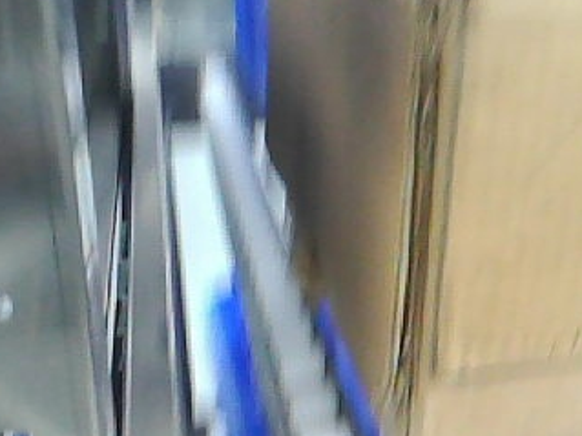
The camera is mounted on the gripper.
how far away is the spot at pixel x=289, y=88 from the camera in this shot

Approximately 481 millimeters.

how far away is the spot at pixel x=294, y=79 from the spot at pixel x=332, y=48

Approximately 82 millimeters.

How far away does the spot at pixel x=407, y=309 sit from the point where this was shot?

Approximately 315 millimeters.

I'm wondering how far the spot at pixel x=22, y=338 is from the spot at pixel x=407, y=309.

Approximately 129 millimeters.

